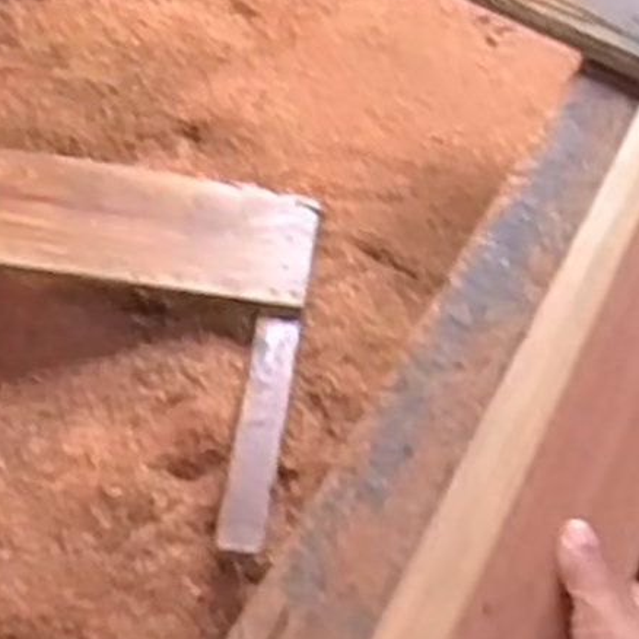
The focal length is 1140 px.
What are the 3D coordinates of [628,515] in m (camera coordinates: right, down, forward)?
(0.176, 0.112, 0.654)

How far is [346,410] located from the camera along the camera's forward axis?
881mm

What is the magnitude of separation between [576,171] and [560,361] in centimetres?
24.2

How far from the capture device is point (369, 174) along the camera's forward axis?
1.009 meters

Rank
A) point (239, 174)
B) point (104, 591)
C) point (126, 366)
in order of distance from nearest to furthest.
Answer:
1. point (104, 591)
2. point (126, 366)
3. point (239, 174)

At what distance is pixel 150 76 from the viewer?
1.067m

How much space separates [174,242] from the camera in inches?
36.11

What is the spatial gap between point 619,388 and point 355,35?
628 mm

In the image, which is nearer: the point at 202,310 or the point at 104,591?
the point at 104,591

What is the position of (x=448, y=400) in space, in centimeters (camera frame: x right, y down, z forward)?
(9.2, 5.7, 81.4)

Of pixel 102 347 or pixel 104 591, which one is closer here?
pixel 104 591

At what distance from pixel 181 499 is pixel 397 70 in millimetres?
531

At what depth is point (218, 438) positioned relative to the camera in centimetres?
84.6

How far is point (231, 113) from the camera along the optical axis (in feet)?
3.458

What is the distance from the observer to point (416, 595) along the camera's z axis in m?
0.644

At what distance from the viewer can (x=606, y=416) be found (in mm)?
661

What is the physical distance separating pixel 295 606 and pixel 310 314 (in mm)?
227

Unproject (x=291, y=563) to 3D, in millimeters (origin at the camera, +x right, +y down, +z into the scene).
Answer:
(-19, 164, 784)

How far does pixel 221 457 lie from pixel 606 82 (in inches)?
16.39

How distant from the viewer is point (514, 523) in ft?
2.111

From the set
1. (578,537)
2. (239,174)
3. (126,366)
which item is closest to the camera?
(578,537)

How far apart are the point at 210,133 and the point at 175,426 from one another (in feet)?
1.039

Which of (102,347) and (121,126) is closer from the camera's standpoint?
(102,347)
